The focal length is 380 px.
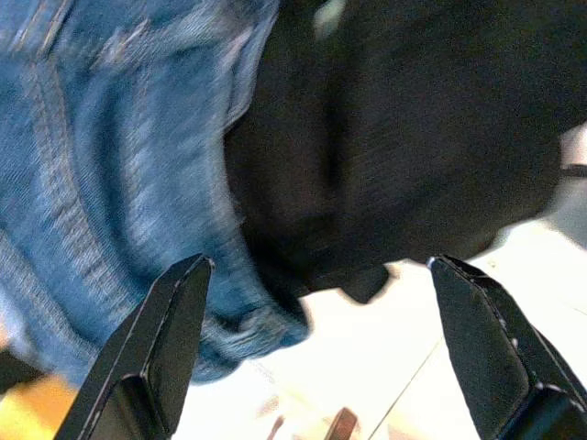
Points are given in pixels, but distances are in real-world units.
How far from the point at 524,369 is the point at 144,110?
0.511ft

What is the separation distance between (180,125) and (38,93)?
0.203 ft

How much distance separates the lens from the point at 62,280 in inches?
6.22

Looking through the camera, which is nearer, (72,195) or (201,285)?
(201,285)

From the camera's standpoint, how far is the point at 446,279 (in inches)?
4.15

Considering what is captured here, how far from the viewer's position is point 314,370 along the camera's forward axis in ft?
2.92

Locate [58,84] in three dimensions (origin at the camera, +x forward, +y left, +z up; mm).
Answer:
(158, 101, 57)

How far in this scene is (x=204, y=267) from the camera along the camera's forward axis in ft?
0.35

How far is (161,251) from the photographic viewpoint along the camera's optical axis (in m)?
0.15

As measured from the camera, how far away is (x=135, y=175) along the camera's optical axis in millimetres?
153

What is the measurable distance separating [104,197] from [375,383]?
83.2 cm

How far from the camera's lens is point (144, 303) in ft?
0.27

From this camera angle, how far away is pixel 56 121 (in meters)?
0.15

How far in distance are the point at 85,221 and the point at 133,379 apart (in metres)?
0.10

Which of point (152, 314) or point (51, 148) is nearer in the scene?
point (152, 314)

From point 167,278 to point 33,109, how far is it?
118 mm

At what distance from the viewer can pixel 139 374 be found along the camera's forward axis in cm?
6.6

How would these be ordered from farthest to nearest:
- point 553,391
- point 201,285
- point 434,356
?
point 434,356, point 201,285, point 553,391

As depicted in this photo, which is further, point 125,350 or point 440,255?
point 440,255

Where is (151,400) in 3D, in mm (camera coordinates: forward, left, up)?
(71, 28, -34)

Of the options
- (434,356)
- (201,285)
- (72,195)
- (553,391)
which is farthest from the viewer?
(434,356)

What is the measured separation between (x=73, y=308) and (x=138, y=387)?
118mm

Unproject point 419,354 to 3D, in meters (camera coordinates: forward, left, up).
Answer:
(0.810, -0.266, -0.294)
